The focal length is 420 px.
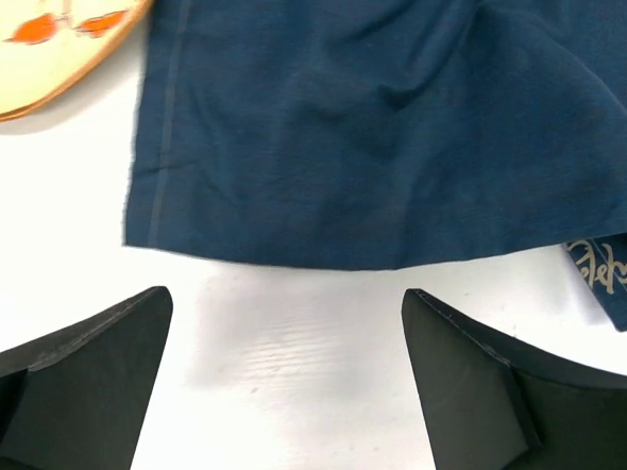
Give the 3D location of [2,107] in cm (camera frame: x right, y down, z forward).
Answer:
(-16.7, -6.8, 21.8)

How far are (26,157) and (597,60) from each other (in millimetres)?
367

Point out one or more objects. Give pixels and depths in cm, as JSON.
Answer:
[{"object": "round plate", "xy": [40, 51], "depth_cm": 23.4}, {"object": "blue cloth mat", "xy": [391, 127], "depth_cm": 26.5}]

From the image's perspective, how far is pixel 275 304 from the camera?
10.32 inches

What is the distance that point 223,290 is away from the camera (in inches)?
10.13

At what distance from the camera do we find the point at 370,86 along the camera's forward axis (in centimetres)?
25.9

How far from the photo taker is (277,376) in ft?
0.865

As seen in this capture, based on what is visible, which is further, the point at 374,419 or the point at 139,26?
the point at 374,419

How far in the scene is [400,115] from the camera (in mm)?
265

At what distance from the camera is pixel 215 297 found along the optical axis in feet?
0.842

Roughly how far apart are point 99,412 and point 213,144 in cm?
18.0

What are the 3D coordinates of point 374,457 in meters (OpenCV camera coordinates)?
(0.041, 0.150, 0.275)

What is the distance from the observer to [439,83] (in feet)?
0.884

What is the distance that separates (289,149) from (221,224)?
6.1cm

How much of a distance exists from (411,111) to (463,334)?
198 millimetres

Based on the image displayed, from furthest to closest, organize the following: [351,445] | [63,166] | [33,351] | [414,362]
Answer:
[351,445]
[63,166]
[414,362]
[33,351]

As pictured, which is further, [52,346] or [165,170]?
[165,170]

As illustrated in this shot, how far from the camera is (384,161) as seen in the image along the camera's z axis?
0.265 meters
